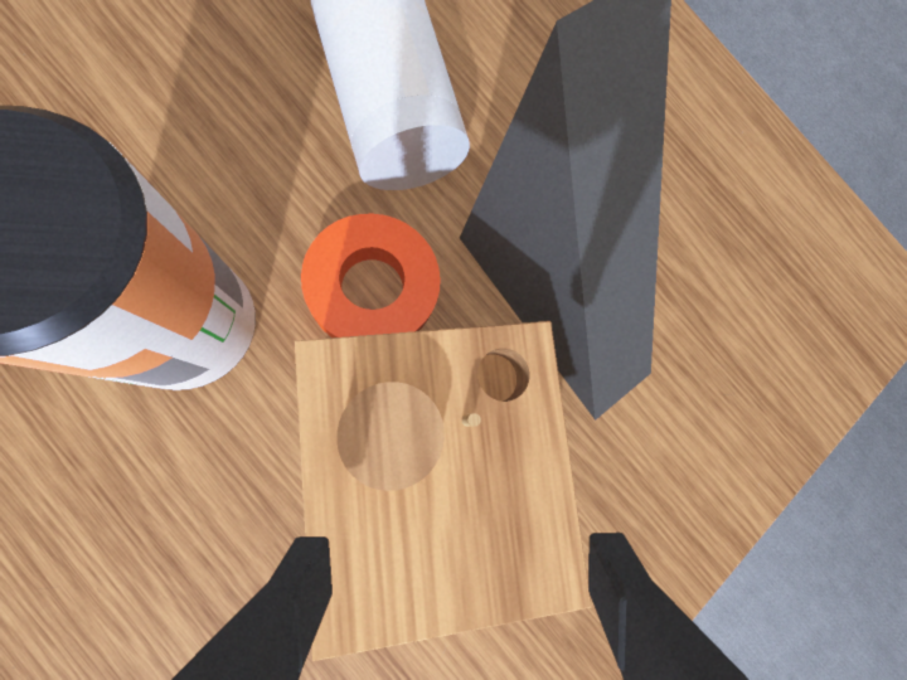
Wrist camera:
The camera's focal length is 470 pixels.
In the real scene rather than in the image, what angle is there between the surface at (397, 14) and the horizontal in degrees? Approx. 11°
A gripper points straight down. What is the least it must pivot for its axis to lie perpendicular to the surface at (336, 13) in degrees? Approx. 46°
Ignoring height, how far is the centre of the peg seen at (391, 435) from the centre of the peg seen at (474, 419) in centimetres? Approx. 2.8 cm
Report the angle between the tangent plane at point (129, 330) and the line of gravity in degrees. Approx. 0°
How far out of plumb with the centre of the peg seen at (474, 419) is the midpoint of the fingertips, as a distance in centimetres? Approx. 3.8 cm
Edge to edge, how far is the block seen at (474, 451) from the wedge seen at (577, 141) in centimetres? Approx. 1.9 cm
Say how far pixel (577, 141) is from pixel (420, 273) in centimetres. Approx. 10.9 cm
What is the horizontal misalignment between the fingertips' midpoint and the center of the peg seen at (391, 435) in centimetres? Approx. 3.6 cm
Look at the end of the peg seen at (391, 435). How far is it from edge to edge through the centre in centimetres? Approx. 3.5 cm
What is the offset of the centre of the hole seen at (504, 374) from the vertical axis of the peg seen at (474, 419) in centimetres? Approx. 2.2 cm
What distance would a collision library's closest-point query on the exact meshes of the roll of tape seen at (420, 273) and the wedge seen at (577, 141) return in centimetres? Approx. 2.3 cm
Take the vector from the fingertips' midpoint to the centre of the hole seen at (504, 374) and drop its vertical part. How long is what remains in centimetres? Approx. 5.9 cm
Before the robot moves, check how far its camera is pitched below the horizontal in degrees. Approx. 76°
